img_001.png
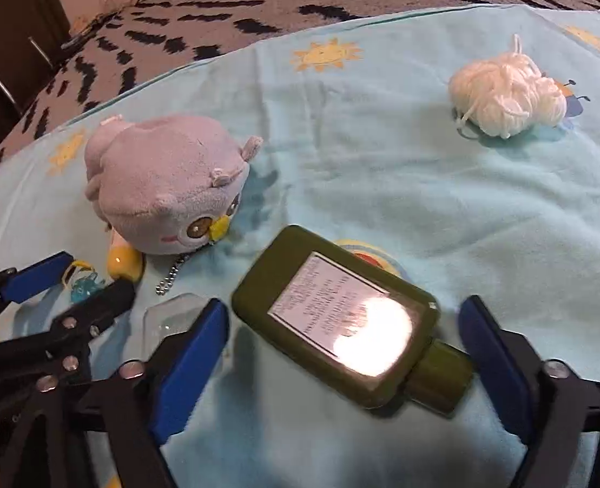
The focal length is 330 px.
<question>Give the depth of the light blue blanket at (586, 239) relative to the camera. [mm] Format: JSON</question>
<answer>{"value_mm": 99}</answer>
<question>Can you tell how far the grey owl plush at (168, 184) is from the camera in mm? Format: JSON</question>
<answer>{"value_mm": 128}</answer>
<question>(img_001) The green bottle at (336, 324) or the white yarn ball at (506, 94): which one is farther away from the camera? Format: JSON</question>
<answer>{"value": "white yarn ball"}</answer>
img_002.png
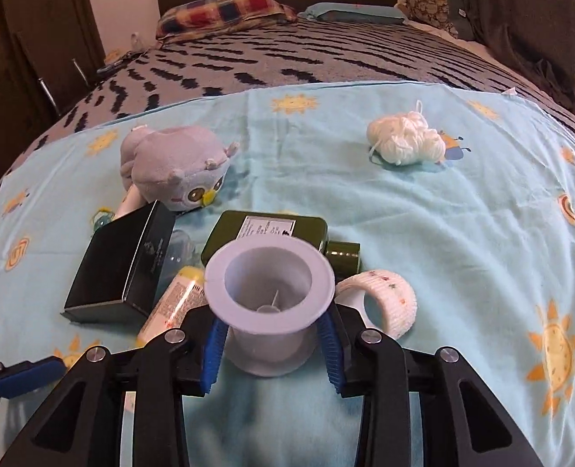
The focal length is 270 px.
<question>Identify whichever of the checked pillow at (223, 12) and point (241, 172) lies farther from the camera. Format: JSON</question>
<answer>{"value": "checked pillow at (223, 12)"}</answer>
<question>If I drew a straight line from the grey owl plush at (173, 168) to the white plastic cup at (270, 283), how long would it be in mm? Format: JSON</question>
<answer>{"value_mm": 107}</answer>
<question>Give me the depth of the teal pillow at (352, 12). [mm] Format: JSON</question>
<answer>{"value_mm": 969}</answer>
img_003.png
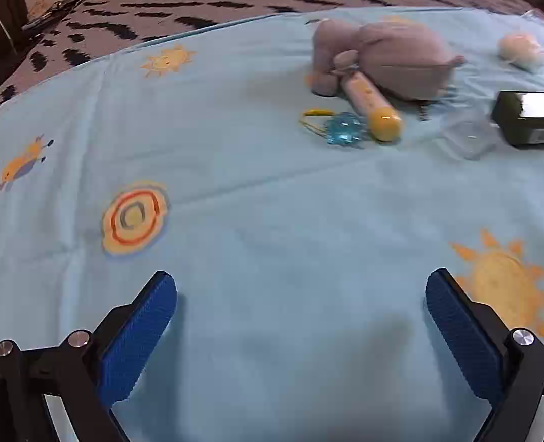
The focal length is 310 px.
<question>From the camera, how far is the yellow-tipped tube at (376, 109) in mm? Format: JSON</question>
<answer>{"value_mm": 176}</answer>
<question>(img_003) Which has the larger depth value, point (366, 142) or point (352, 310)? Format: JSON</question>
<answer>{"value": "point (366, 142)"}</answer>
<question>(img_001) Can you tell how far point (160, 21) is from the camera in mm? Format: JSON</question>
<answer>{"value_mm": 598}</answer>
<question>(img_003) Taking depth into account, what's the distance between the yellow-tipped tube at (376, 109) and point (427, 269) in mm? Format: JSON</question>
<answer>{"value_mm": 106}</answer>
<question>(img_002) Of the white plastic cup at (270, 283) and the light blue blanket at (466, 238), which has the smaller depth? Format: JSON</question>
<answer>{"value": "white plastic cup"}</answer>
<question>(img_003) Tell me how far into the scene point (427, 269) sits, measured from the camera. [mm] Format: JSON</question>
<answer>{"value_mm": 123}</answer>
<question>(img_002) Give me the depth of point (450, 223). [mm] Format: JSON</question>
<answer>{"value_mm": 155}</answer>
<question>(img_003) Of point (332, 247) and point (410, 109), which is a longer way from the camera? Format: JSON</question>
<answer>{"value": "point (410, 109)"}</answer>
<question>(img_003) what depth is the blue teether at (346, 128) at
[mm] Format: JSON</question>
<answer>{"value_mm": 184}</answer>
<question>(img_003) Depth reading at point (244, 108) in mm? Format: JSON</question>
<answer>{"value_mm": 210}</answer>
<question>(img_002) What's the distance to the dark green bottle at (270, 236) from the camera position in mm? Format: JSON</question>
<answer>{"value_mm": 113}</answer>
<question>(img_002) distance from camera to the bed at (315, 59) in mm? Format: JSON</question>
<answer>{"value_mm": 458}</answer>
